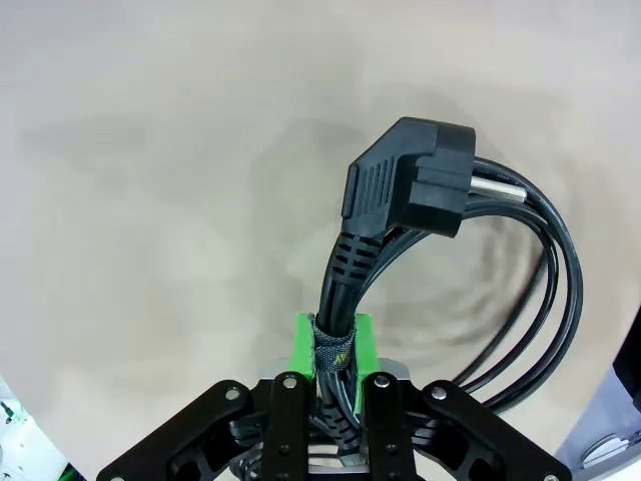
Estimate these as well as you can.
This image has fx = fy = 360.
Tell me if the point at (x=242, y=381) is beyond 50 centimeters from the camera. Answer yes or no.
No.
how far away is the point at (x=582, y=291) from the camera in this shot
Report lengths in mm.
153 millimeters.
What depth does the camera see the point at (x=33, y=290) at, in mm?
199 millimeters.
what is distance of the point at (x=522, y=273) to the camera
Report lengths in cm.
19.4 centimeters.
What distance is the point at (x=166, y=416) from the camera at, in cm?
25.6 centimeters.
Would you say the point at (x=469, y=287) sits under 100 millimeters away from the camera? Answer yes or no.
No.
